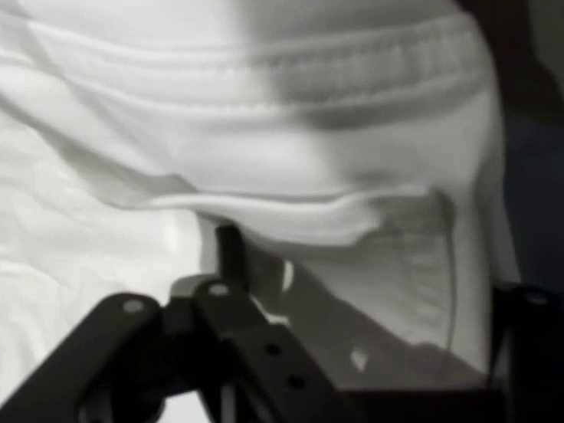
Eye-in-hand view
Q: farther from camera: the spot at (393, 133) or the spot at (140, 205)? Use a full sentence.
A: Between the spot at (393, 133) and the spot at (140, 205), the greater distance from the camera belongs to the spot at (140, 205).
Q: For this image, is the camera closer to the spot at (323, 161) or not, when compared with the spot at (139, 174)? Write 1 for yes and 0 for no.
A: 1
Q: Compute the norm of the vector from the spot at (323, 161) to the spot at (426, 360). Reply in plain English.
A: Straight-line distance, the spot at (323, 161) to the spot at (426, 360): 55 millimeters.
Q: Depth-wise, which is further back, the spot at (426, 360) or the spot at (164, 227)? Use a full sentence.
A: In terms of distance to the camera, between the spot at (426, 360) and the spot at (164, 227) the larger belongs to the spot at (164, 227).
Q: Is the camera more than 350 millimeters away from the spot at (120, 203)? Write 1 for yes and 0 for no.
A: 0
